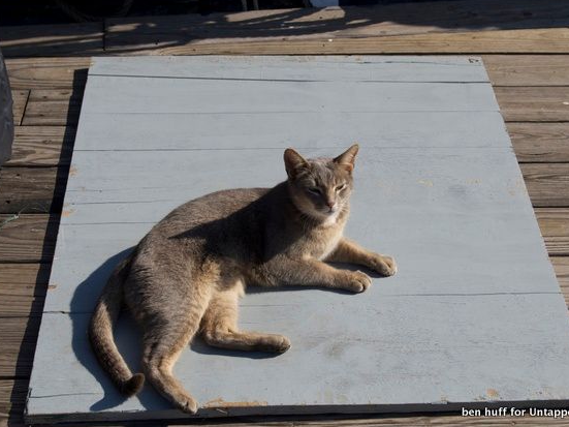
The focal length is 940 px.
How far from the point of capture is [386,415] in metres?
2.92

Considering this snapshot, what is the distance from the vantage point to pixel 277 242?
3.29 meters

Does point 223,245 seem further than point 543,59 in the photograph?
No

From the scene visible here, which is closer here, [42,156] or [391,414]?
[391,414]

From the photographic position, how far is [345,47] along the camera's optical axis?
15.4 feet

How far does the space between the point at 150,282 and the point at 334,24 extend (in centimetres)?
225

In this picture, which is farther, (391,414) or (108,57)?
(108,57)

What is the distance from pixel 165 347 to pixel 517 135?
199 centimetres

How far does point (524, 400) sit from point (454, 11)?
260 centimetres

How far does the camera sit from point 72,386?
2931mm

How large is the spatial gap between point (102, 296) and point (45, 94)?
160cm

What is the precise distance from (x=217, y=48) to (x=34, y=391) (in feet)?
7.39

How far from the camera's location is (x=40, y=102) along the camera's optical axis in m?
4.33

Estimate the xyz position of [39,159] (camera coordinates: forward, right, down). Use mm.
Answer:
(3986, -1030, -226)

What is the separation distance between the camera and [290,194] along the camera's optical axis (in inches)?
131

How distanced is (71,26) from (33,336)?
2.20m

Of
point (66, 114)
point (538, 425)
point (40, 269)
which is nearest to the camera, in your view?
point (538, 425)

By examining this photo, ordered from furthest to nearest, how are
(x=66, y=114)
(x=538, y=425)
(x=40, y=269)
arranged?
1. (x=66, y=114)
2. (x=40, y=269)
3. (x=538, y=425)

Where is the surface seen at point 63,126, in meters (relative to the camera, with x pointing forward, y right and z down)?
(4.19, -0.98, -0.38)

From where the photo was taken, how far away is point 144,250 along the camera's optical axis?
3149 mm

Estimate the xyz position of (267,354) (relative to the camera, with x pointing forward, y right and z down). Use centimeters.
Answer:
(305, -5, 45)

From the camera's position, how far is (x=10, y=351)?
3125mm

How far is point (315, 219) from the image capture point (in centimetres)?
331
